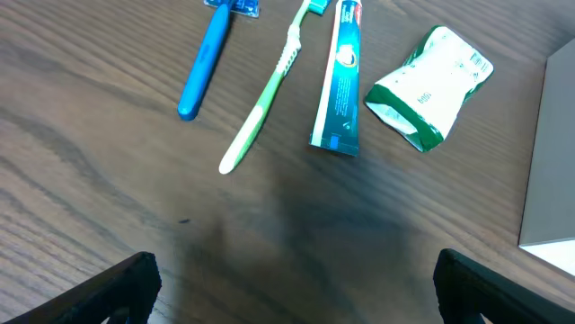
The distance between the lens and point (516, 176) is 208 millimetres.
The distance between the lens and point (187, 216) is 167 millimetres.
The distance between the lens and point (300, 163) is 189 millimetres.
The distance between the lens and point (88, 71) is 193 millimetres.
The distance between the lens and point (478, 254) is 182 millimetres.
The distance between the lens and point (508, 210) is 197 millimetres.
